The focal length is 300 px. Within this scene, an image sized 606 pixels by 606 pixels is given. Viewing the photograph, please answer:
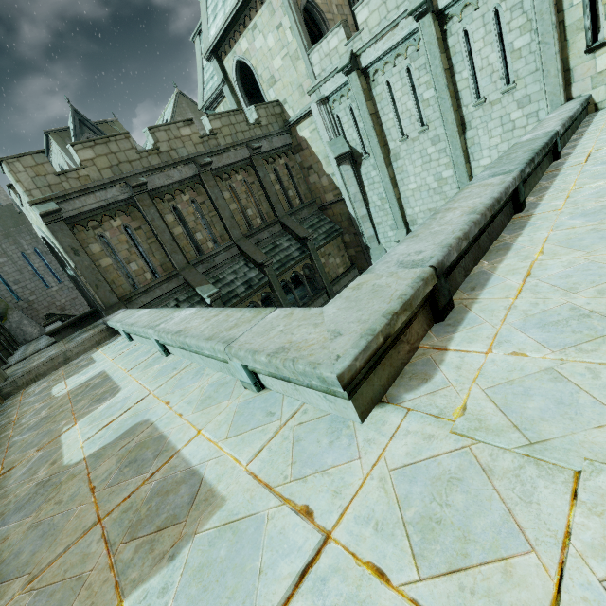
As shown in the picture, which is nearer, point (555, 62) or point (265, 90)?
point (555, 62)

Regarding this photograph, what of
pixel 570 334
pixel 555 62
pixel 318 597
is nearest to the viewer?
pixel 318 597

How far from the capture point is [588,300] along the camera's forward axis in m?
2.40

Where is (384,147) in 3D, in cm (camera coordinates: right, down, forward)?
(396, -754, 1466)

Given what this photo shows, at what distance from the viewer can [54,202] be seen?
34.6 feet

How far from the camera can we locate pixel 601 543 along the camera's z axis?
1.20 metres

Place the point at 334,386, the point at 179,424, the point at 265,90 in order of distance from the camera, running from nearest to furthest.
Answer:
the point at 334,386
the point at 179,424
the point at 265,90

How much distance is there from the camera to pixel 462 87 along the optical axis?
38.2ft

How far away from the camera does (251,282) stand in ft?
48.2

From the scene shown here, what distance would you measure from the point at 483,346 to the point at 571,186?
4.28m

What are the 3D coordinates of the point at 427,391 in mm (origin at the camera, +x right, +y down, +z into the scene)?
(944, 671, 2297)

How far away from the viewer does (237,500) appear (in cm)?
210

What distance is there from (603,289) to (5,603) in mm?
5102

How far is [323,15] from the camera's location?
15.7 m

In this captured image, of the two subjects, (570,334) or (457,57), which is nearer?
(570,334)

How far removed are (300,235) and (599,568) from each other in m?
16.1

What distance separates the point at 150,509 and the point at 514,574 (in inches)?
96.4

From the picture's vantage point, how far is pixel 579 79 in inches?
380

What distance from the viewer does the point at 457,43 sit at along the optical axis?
11078mm

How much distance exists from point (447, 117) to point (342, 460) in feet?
46.3

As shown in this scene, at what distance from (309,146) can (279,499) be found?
18515 millimetres

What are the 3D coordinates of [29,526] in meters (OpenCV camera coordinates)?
(-2.54, 2.08, 2.82)

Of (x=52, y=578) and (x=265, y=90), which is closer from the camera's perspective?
(x=52, y=578)
